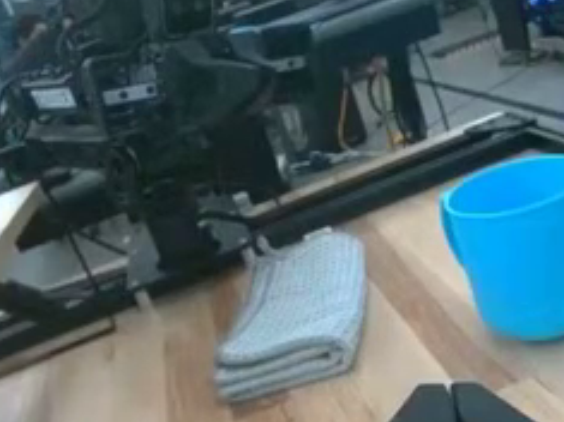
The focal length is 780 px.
Q: Are the camera and the point at (310, 193) less than 60 cm apart? Answer yes or no.
A: No.
Q: Measure the straight-line distance from the point at (423, 408) to the point at (354, 73). Report lengths in cm. Tell me briefly.
A: Roughly 111.5 cm in a straight line.
Q: What's the z-distance of the point at (447, 58) from the camera? Report lengths in cm. Tell me briefly.
A: Close to 593.0 cm.
Q: What is the depth value of the point at (202, 272)? Report lengths in cm. Tell me briefly.
A: 76.6 cm, roughly.
Q: how much farther is the point at (354, 73) compared to the point at (157, 51)
Report lengths in cm. Tell me briefly.
A: Close to 58.4 cm.
